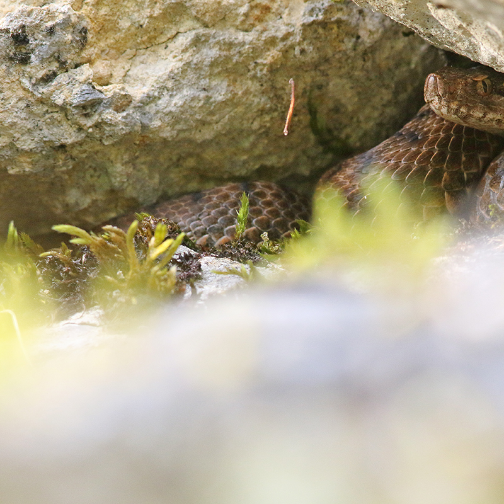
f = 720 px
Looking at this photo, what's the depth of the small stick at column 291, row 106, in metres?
0.188
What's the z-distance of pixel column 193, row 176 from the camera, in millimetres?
202
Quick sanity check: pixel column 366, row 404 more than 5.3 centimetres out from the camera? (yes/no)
yes
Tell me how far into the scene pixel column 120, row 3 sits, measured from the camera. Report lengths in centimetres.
17.8
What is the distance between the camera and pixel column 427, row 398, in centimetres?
9.9
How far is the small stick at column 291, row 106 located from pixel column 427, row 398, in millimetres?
110
